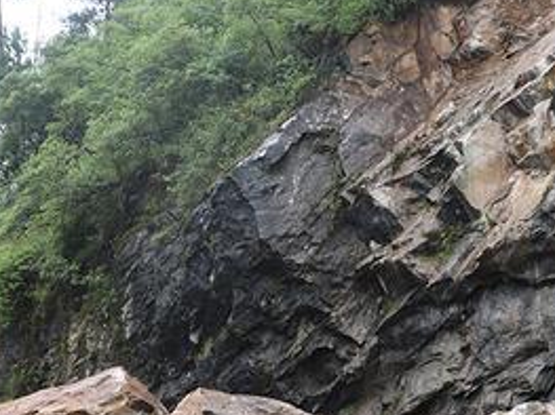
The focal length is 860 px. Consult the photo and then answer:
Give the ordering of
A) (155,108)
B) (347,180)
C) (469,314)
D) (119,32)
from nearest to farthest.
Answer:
(469,314) < (347,180) < (155,108) < (119,32)

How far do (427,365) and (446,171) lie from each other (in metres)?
3.13

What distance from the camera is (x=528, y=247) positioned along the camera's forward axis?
38.7ft

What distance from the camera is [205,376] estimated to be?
642 inches

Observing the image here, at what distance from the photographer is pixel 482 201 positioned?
1301 cm

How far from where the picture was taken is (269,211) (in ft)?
52.1

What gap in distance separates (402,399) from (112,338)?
27.0 ft

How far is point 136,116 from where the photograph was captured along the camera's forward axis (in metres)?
20.2

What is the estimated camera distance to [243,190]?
16346 mm

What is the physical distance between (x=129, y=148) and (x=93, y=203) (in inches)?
73.7

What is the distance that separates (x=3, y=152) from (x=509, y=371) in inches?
810

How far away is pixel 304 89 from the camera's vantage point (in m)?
17.7

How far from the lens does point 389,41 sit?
1744 cm

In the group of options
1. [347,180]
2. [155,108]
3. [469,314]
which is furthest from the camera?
[155,108]

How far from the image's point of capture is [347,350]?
14.3 metres

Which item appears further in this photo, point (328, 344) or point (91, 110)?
point (91, 110)

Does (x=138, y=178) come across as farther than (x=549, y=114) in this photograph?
Yes

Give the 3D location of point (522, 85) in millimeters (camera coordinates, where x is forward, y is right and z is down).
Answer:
(13355, 3854, -1929)

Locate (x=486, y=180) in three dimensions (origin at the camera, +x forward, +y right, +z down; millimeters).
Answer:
(13120, 3210, -426)

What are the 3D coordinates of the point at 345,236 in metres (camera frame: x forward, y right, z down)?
(15.03, 1.18, 0.51)

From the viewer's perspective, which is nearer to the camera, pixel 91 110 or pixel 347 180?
pixel 347 180

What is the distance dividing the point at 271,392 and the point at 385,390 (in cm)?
249

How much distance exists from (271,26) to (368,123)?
4.01 m
